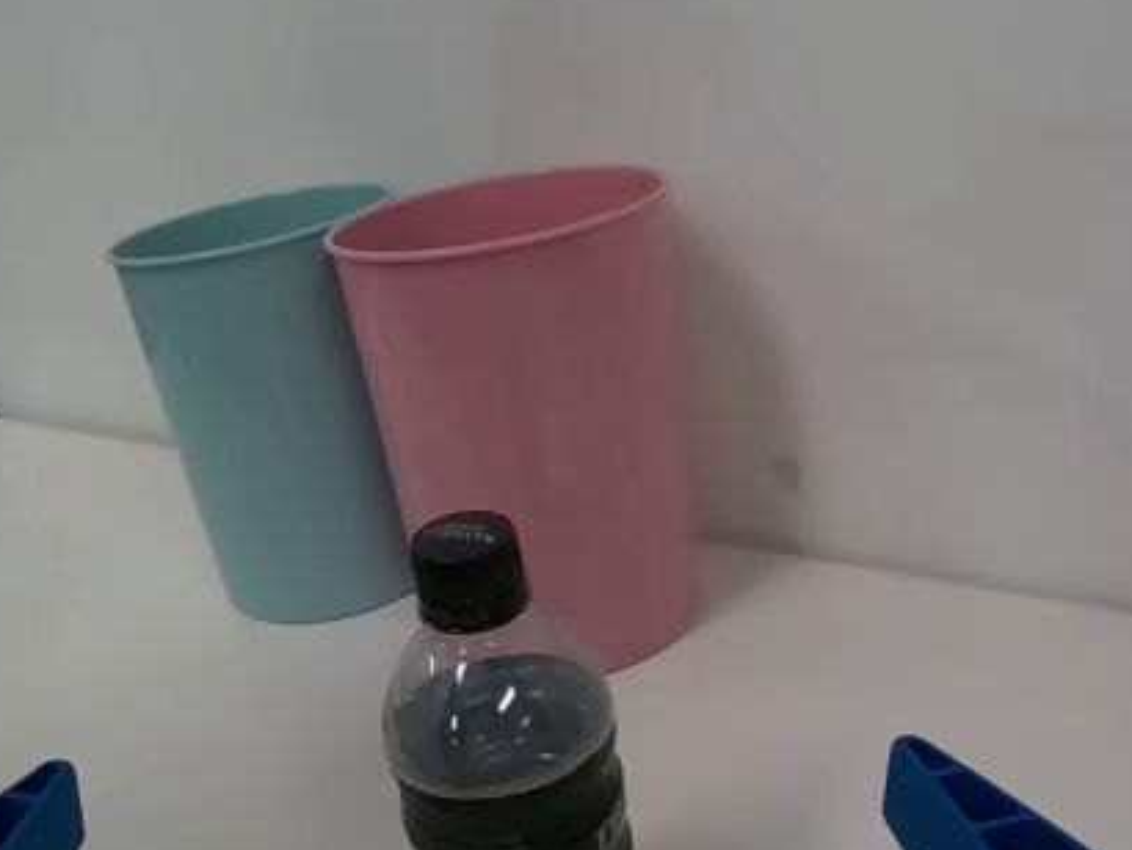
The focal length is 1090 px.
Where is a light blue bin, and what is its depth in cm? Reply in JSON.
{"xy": [271, 401], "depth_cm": 56.3}
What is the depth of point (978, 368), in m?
0.507
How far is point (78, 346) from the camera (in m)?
0.961
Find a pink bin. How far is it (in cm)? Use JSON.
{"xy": [539, 401], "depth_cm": 46.8}
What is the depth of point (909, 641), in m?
0.514
